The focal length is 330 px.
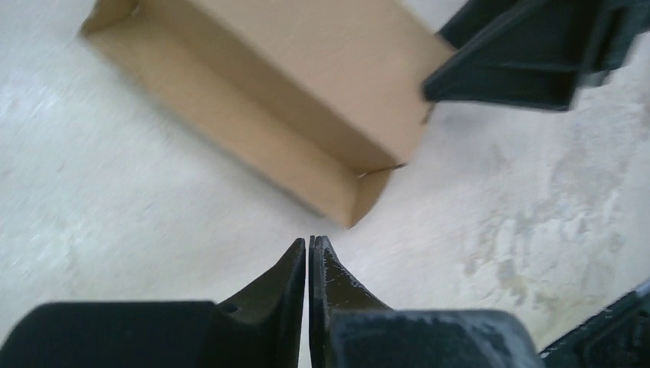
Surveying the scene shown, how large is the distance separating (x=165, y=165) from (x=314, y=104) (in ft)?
0.31

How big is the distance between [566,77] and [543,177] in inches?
7.35

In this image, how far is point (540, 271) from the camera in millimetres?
323

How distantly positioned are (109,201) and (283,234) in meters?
0.10

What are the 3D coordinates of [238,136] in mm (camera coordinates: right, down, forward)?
(-59, -33, 211)

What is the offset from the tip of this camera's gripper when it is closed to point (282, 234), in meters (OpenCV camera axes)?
(-0.024, 0.007, 0.072)

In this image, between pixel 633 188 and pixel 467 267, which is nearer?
pixel 467 267

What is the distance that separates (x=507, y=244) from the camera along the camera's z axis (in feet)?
1.01

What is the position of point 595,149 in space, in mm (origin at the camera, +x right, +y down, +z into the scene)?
(306, -43, 375)

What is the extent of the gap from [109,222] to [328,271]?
5.78 inches

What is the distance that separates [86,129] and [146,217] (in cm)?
5.7

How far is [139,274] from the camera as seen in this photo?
0.607 ft

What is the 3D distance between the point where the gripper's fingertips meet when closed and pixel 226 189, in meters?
0.09

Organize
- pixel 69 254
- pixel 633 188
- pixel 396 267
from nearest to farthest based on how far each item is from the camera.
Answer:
pixel 69 254 < pixel 396 267 < pixel 633 188

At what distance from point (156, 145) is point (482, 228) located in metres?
0.27

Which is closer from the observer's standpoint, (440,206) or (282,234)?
(282,234)

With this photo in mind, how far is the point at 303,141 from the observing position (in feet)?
0.75

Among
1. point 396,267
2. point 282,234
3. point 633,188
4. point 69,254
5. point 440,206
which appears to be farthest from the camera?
point 633,188

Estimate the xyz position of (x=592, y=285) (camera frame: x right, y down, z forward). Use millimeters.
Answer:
(288, 108, 357)

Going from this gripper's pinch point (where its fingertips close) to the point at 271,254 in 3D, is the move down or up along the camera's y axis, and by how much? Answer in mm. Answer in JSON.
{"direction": "down", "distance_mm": 20}

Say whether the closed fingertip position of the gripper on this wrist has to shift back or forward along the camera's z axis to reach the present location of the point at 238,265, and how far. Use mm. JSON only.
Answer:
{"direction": "forward", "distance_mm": 59}

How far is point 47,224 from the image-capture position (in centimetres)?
17.0

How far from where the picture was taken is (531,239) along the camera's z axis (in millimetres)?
321

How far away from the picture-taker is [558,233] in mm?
338

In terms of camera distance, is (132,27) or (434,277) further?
(434,277)

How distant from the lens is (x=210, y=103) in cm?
20.6

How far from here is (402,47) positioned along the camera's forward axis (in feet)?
0.68
